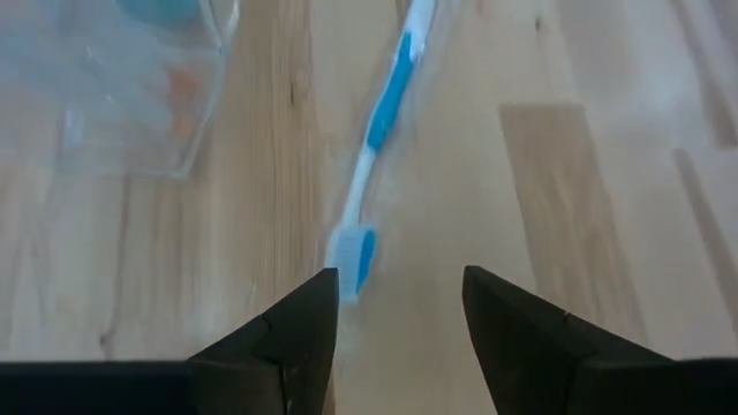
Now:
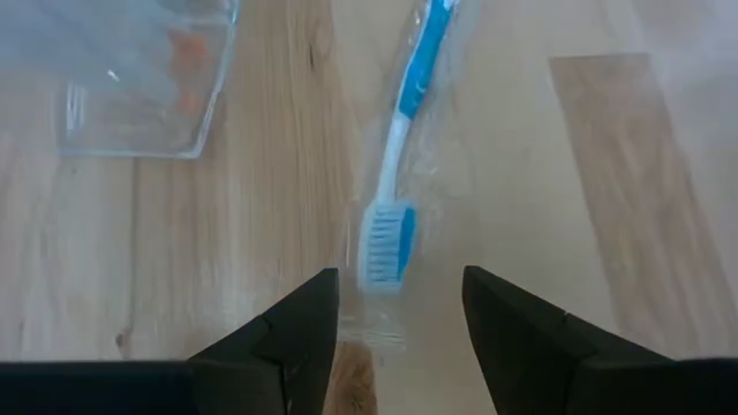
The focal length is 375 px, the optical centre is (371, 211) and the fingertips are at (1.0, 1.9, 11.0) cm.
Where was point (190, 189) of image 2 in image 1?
[176, 207]
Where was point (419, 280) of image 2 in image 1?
[376, 295]
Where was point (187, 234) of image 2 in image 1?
[171, 248]
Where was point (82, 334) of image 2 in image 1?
[67, 336]
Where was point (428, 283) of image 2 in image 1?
[384, 297]
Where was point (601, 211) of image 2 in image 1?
[536, 238]
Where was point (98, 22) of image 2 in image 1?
[99, 52]
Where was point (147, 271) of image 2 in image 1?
[131, 280]
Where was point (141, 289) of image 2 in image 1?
[125, 297]
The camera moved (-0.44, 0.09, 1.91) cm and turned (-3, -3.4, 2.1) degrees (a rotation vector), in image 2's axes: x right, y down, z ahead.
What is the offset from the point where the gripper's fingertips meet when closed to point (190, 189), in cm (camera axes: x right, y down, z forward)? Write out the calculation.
Match in image 1: (176, 207)
Lens distortion: small, but there's too little parallax to triangulate reliably
Estimated depth: about 13.1 cm
Right of the camera = (x - centre x) * depth / focal length = (190 - 371) * 13.1 / 375 = -6.3 cm
Down from the camera = (y - centre y) * depth / focal length = (189 - 211) * 13.1 / 375 = -0.8 cm
Offset = (right, down, depth) - fingertips = (-6.3, -0.8, 13.1) - (1.0, 1.9, 11.0) = (-7.3, -2.7, 2.1) cm
Between the fingers? no
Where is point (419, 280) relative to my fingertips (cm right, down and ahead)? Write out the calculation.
Match in image 1: (376, 295)
Lens distortion: small
Without the rotation = (376, 295) rotated by (3, 3.4, -2.1) degrees = (401, 274)
Disparity in x = 401 - 419 = -18 px
Pixels from centre = 401 - 371 = 30 px
Depth = (focal length * move right - pixels from centre * move ahead) / disparity = (375 * (-0.44) - 30 * 1.91) / (-18) = (-165 - 57.3) / (-18) = -222.3 / (-18) = 12.4 cm
Right of the camera = (x - centre x) * depth / focal length = (419 - 371) * 12.4 / 375 = 1.6 cm
Down from the camera = (y - centre y) * depth / focal length = (280 - 211) * 12.4 / 375 = 2.3 cm
Offset = (right, down, depth) - fingertips = (1.6, 2.3, 12.4) - (1.0, 1.9, 11.0) = (0.6, 0.4, 1.4) cm
Between the fingers? maybe
